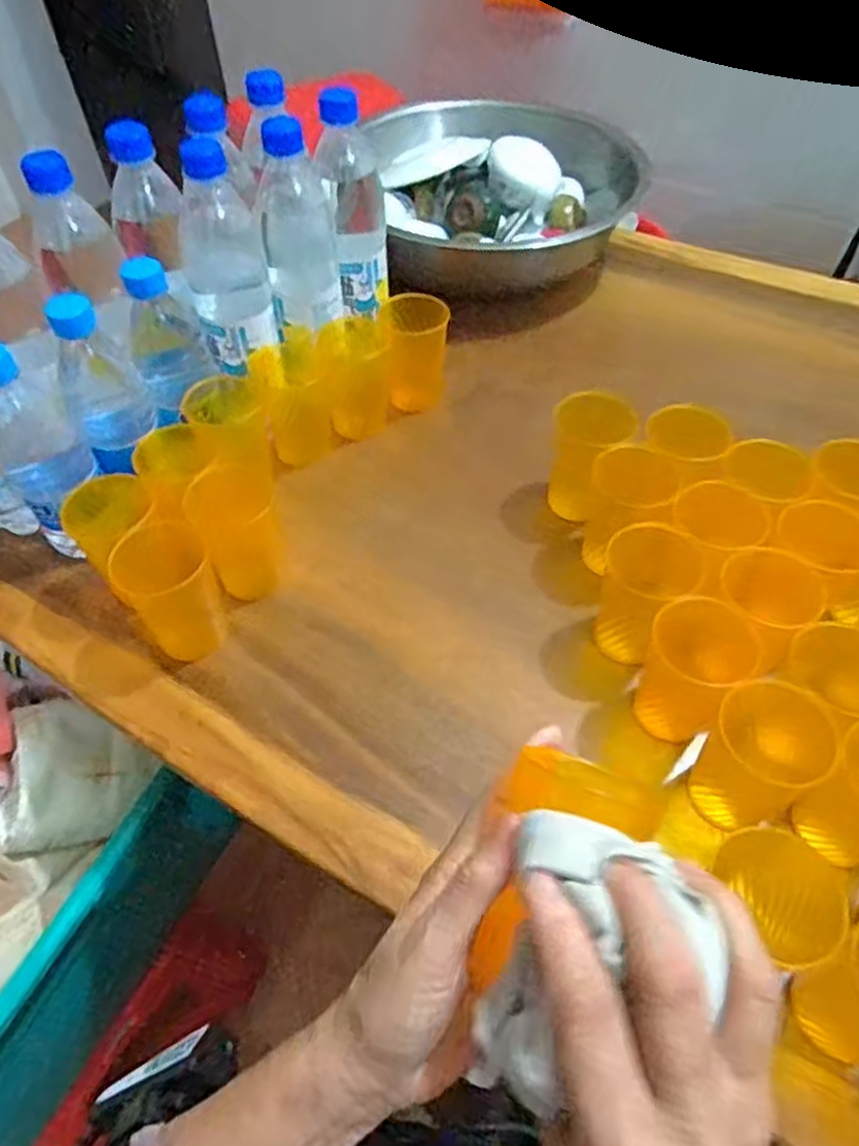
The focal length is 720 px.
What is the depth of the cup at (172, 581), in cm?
51.6
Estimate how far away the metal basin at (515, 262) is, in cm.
84.6
